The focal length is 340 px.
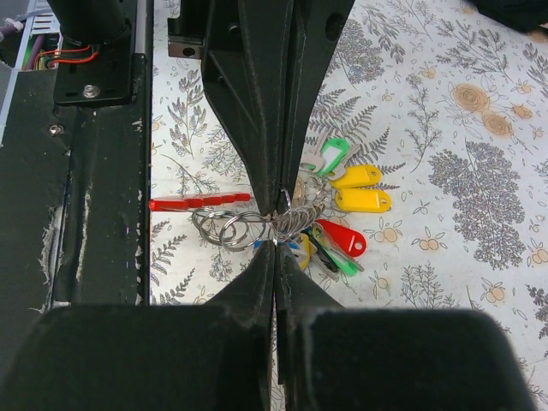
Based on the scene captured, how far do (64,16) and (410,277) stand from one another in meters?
0.389

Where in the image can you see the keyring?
(227, 229)

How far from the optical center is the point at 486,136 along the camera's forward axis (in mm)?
334

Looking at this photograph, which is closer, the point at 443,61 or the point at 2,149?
the point at 2,149

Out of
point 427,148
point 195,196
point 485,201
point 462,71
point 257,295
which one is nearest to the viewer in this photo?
point 257,295

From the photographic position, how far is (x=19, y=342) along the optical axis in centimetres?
22.3

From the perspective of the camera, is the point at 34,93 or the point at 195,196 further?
the point at 34,93

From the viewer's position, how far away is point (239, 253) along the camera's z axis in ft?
0.869

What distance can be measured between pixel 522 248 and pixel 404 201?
0.346 ft

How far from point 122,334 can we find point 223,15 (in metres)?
0.140

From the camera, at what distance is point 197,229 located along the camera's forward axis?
0.891ft

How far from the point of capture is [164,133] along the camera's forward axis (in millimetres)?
312

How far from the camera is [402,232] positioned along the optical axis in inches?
11.09

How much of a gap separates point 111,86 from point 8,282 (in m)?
0.192

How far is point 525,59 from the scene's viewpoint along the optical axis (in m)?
0.390

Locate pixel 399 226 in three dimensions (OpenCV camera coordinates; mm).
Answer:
(104, 14, 284)

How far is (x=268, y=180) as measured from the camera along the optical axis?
0.473 ft

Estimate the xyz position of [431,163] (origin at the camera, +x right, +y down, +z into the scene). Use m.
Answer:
(0.146, -0.043, 0.315)
